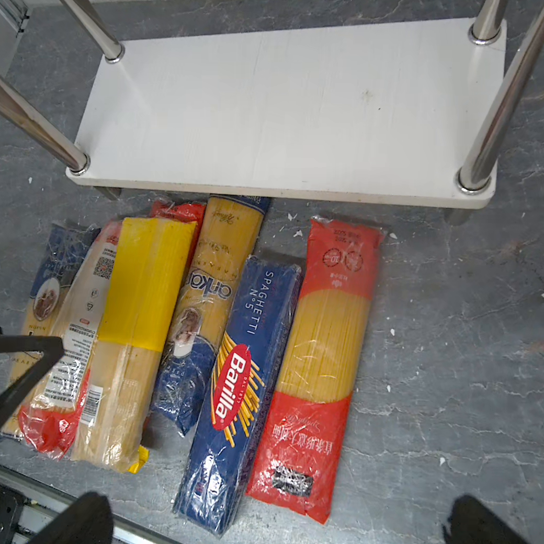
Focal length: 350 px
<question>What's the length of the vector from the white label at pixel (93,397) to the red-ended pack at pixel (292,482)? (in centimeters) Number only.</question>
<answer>22</answer>
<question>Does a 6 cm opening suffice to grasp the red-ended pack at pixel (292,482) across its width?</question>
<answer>no</answer>
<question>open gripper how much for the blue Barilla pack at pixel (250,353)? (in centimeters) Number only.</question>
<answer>6</answer>
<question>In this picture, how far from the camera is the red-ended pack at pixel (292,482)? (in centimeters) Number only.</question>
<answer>34</answer>
